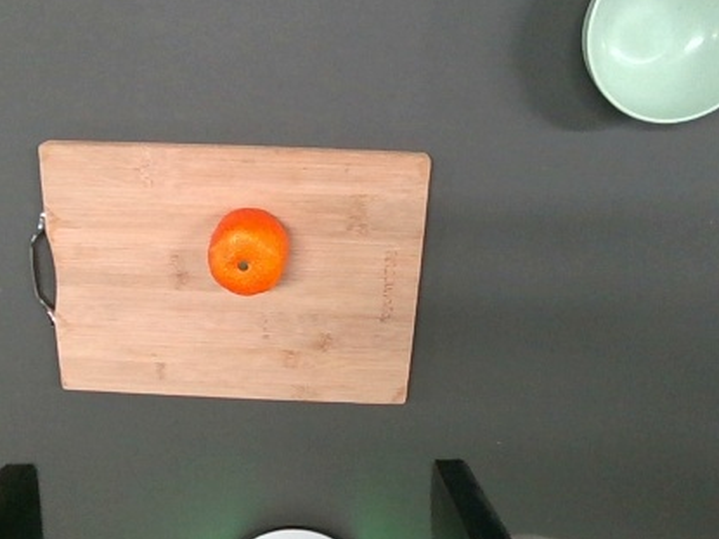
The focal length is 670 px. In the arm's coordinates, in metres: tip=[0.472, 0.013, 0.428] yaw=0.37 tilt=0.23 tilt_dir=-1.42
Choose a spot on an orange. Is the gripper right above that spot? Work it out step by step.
Orange: at (246, 257)
Spot straight below the gripper: (292, 171)
Gap right in the picture: about -0.035 m
Gap up in the picture: about -0.057 m
Picture right, in the arm's axes = (cos(yaw), sin(yaw)) = (cos(0.37), sin(0.37)) = (0.932, 0.362)
Picture up, in the arm's axes = (-sin(yaw), cos(yaw)) = (-0.362, 0.932)
Move = gap right * picture right + gap up * picture up = -0.035 * (0.932, 0.362) + (-0.057) * (-0.362, 0.932) = (-0.012, -0.066) m
Goal = tip + move = (0.472, 0.013) + (-0.012, -0.066) = (0.460, -0.053) m
Distance to move = sqrt((-0.012)^2 + (-0.066)^2) = 0.067 m
Lined up (within 0.02 m)? 0.067 >= 0.02, so no
